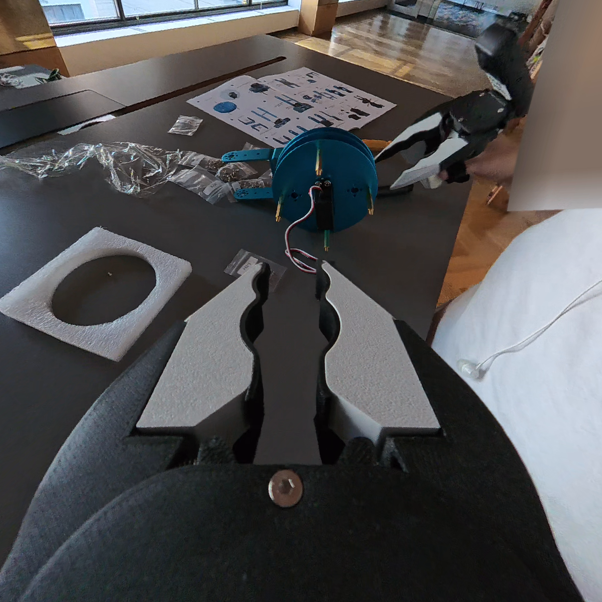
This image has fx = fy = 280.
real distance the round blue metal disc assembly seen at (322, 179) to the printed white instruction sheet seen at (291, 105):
378 millimetres
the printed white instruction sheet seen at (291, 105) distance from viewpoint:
571 millimetres
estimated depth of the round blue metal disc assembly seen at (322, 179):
309 millimetres
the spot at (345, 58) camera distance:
4646 millimetres
